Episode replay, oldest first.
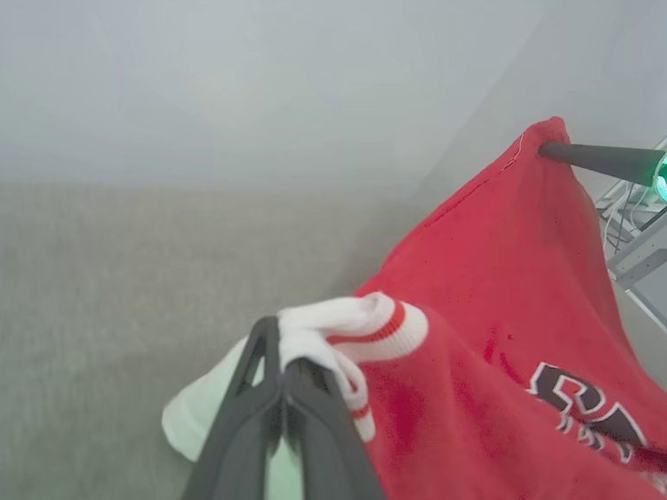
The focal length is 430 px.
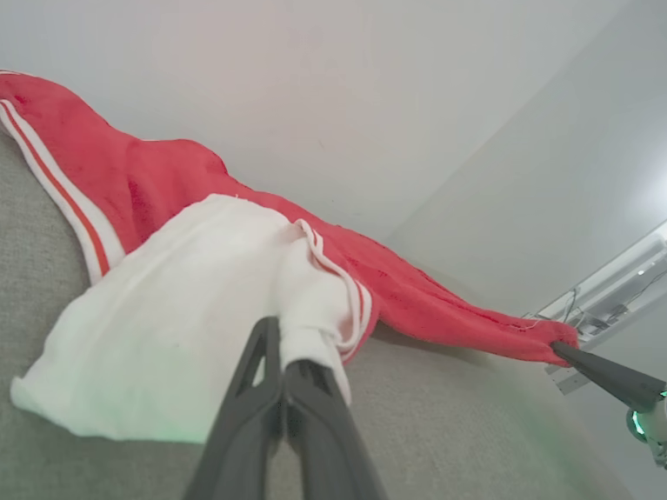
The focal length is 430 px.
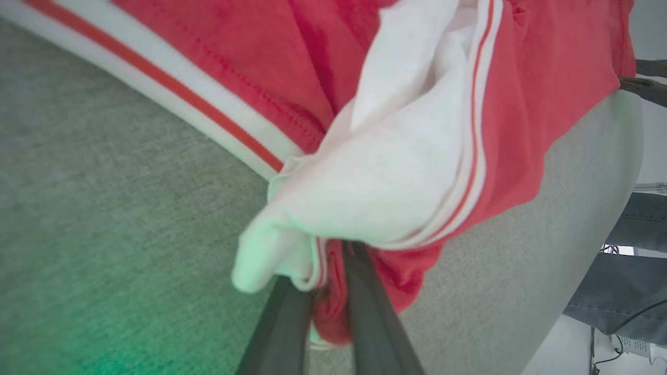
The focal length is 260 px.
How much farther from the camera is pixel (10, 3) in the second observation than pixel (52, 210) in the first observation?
2.8 inches

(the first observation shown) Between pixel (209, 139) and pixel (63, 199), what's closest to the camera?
pixel (63, 199)

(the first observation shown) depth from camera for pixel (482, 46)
roughly 20.7 inches

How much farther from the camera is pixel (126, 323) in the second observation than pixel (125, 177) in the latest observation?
2.8 inches

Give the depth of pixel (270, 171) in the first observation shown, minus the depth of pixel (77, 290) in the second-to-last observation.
13.1 inches

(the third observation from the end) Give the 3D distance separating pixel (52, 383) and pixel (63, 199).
roughly 5.2 inches

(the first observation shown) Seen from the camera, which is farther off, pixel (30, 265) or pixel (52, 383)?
pixel (30, 265)

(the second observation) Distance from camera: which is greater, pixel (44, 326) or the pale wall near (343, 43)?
the pale wall near (343, 43)

